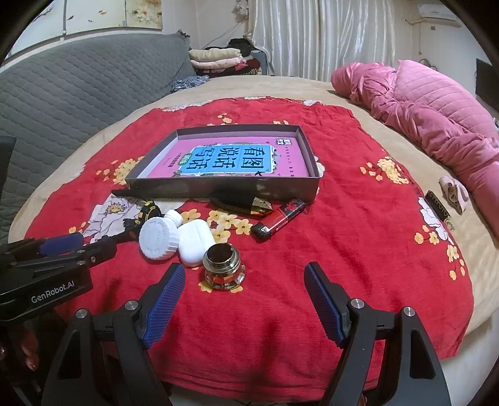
> Imagine sliding the shallow dark box at pixel (218, 187) to where the black pointed case at pixel (240, 201) is: how far left/right, up/down and forward/back does it go, by the camera's axes? [m] Round it.
right 0.03 metres, down 0.02 metres and back 0.02 metres
> Is the red-black lighter too wide to fit between gripper fingers opened all the way to 0.06 metres?
no
> Which direction, right or left, gets the white earbud case at pixel (195, 239) over to the red-black lighter?
right
> To reach the red-black lighter, which way would the ribbed cap at pixel (159, 239) need to slide across the image, right or left?
right
